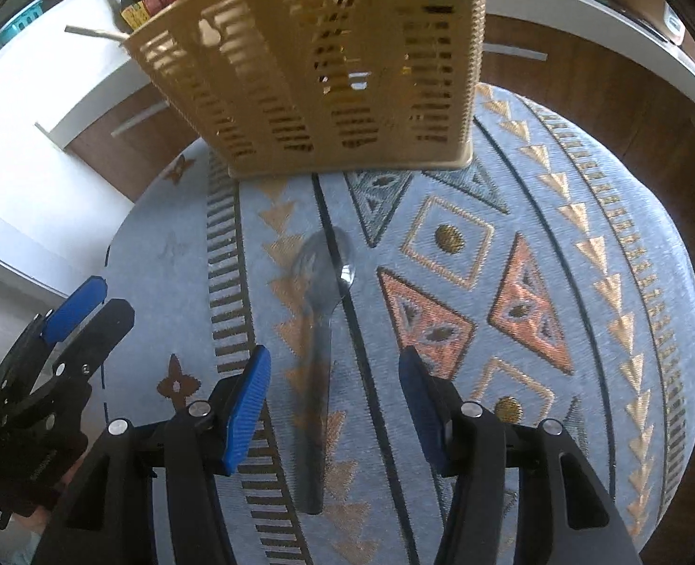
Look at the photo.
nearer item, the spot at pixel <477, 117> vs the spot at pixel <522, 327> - The spot at pixel <522, 327>.
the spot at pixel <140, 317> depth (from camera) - 7.3 inches.
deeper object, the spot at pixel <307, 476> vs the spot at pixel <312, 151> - The spot at pixel <312, 151>.
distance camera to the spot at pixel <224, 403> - 3.0 inches.
